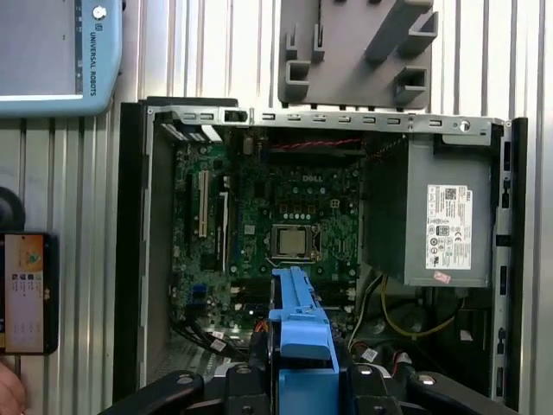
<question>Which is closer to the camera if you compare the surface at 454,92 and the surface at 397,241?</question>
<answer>The surface at 397,241</answer>
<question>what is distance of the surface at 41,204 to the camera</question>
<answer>Around 465 mm</answer>
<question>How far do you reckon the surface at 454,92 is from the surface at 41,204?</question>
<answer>Around 593 mm</answer>
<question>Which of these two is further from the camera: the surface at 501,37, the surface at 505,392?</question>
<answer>The surface at 501,37</answer>
